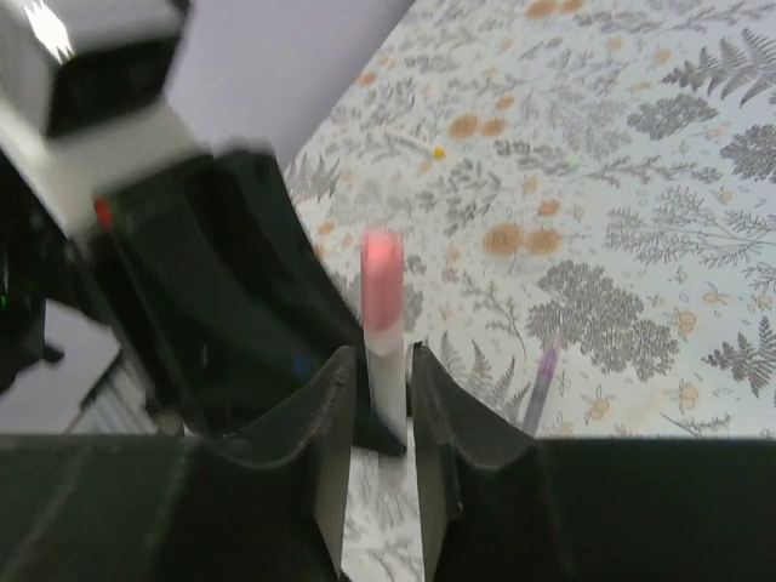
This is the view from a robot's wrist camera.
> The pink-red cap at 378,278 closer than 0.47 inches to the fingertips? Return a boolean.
False
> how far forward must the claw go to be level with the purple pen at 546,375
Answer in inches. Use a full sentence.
For the fingertips to be even with the purple pen at 546,375, the arm must advance 4.9 inches.
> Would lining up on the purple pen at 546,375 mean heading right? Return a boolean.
True
